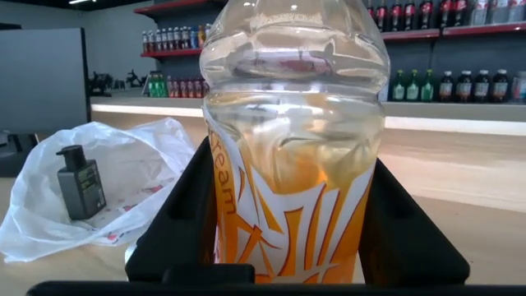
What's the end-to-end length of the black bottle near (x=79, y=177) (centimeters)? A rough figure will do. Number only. 15
